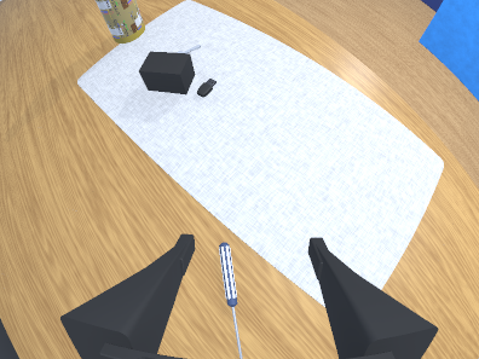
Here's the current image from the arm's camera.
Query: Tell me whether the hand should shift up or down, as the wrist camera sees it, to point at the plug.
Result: up
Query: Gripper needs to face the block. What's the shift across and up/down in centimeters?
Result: left by 11.7, then up by 14.0
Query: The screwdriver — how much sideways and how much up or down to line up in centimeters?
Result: left by 2.4, then down by 10.1
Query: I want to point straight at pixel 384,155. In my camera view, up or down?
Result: up
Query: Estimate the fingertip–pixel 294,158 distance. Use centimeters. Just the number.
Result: 19.0
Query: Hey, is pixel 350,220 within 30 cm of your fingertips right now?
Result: yes
